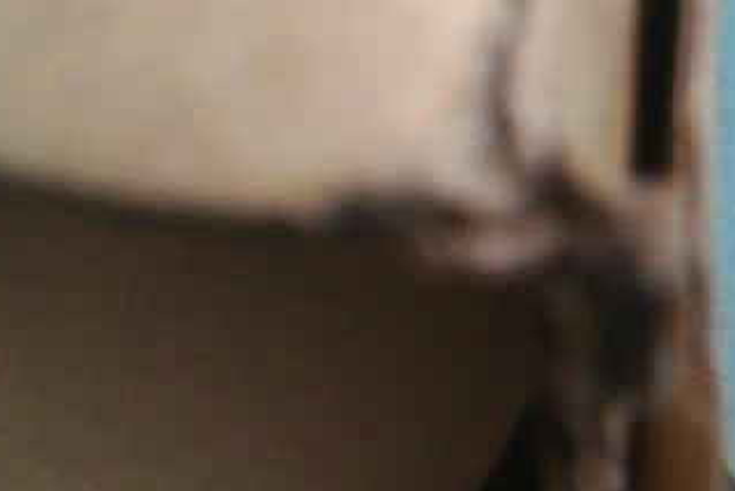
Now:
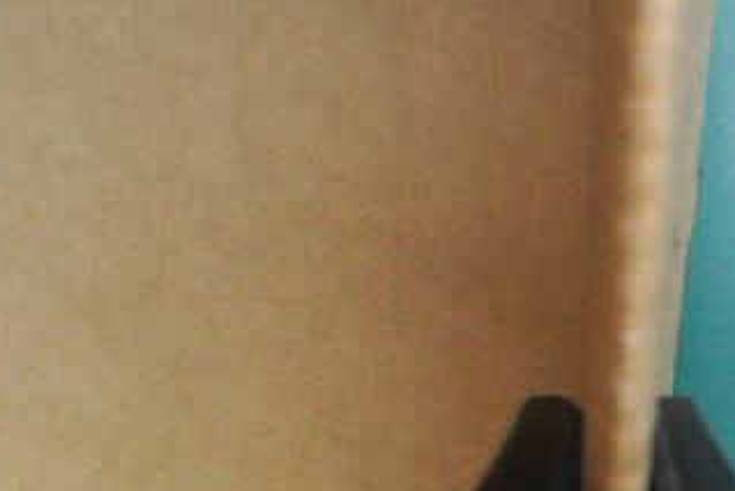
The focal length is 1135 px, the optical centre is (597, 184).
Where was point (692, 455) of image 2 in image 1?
on the gripper
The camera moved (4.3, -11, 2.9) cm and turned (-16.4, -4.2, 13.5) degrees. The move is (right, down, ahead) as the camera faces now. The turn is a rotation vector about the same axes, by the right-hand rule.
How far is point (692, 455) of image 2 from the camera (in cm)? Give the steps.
Same point in image 1: it moves with the camera, so can't triangulate
Estimated depth ≈ 10.5 cm
